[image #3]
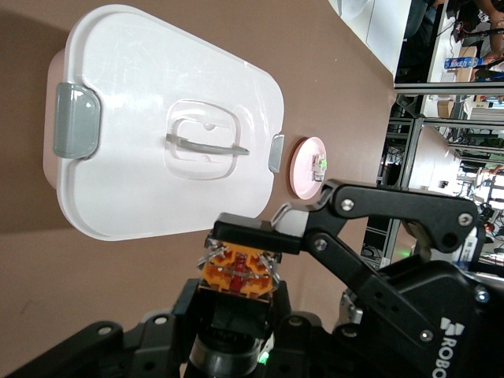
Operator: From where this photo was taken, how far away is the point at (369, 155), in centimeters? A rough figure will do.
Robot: 130 centimeters
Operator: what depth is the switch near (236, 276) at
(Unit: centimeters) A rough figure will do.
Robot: 13 centimeters
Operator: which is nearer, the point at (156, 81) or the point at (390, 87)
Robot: the point at (156, 81)
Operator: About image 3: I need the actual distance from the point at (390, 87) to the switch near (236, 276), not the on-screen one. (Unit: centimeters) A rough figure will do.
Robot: 143 centimeters
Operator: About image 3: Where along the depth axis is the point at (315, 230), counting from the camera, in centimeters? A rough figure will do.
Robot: 13 centimeters
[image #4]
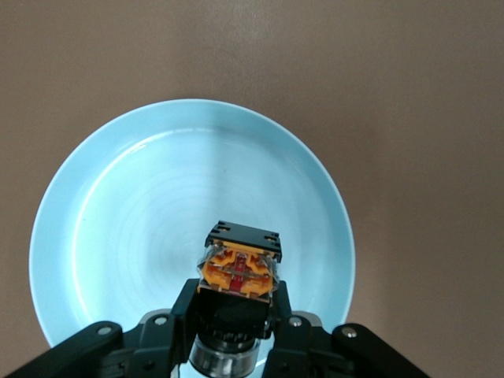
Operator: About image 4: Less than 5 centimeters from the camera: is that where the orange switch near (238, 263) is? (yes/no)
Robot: no
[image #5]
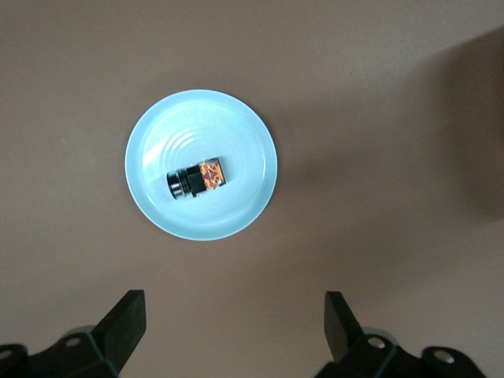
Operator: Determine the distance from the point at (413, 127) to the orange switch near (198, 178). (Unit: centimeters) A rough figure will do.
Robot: 29 centimeters
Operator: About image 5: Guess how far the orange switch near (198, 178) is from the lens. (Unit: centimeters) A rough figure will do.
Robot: 37 centimeters
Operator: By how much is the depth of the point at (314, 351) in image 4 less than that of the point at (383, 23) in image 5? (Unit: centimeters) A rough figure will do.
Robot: 28 centimeters
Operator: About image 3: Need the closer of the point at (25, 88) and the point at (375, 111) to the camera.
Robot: the point at (25, 88)
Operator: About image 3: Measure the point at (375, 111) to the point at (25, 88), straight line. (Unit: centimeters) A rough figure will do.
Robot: 119 centimeters
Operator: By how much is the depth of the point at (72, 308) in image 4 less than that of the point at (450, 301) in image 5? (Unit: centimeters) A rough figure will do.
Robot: 28 centimeters
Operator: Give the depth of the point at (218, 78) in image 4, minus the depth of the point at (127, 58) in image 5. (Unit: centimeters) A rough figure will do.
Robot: -16 centimeters
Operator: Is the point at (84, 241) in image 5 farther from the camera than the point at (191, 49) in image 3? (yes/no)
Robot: yes
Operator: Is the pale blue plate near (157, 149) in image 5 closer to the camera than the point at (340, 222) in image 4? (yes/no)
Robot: no
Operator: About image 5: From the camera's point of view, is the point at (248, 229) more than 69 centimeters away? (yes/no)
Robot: no
